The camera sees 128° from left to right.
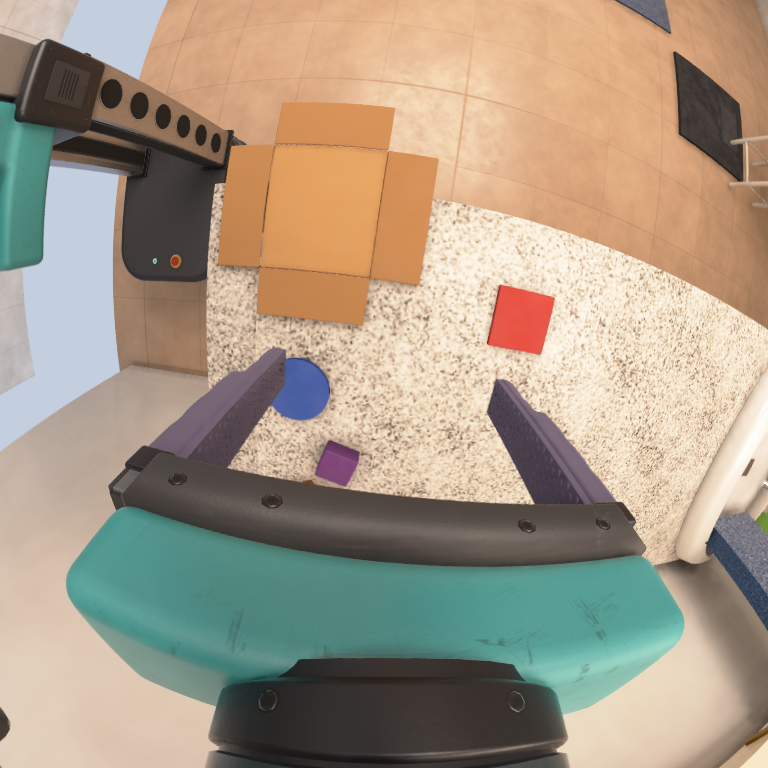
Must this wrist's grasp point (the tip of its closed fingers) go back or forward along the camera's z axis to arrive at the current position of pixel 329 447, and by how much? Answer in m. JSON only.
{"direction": "forward", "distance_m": 0.264}

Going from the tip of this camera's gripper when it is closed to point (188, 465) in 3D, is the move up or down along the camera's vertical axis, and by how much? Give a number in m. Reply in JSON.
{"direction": "down", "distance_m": 0.022}

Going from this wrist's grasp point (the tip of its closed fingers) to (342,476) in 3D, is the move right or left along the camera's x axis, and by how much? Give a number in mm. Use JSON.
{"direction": "left", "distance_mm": 63}

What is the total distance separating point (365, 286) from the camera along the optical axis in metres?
0.402

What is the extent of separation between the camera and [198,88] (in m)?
0.943

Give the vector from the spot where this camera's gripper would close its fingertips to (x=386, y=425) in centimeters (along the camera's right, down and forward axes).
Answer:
(0.0, 6.0, 27.2)

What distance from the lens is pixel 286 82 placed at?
96.6cm

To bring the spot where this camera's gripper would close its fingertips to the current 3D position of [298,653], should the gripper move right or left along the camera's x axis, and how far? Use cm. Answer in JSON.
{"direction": "left", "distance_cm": 1.6}

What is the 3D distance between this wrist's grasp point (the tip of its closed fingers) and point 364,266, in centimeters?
23.4

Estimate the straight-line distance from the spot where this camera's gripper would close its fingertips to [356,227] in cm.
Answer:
25.2

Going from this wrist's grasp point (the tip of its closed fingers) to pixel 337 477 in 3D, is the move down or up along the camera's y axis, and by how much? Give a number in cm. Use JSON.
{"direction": "down", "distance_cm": 13.6}

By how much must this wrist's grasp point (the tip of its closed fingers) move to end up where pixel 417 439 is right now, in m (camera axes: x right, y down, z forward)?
(0.045, 0.081, 0.280)

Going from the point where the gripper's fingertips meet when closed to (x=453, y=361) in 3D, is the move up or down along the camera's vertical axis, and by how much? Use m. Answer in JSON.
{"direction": "up", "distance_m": 0.028}

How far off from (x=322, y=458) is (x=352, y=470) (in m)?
0.046

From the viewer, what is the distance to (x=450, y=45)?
0.890 metres

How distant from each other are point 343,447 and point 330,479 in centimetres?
5.1

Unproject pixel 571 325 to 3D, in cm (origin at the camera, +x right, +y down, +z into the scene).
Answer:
(25.7, -8.0, 42.0)

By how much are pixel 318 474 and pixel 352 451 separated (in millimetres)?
60

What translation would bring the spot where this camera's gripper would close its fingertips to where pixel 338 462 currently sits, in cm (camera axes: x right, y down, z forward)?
(-6.7, 11.1, 26.2)

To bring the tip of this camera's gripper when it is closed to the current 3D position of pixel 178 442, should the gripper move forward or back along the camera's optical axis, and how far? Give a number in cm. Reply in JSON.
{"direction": "back", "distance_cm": 11.1}
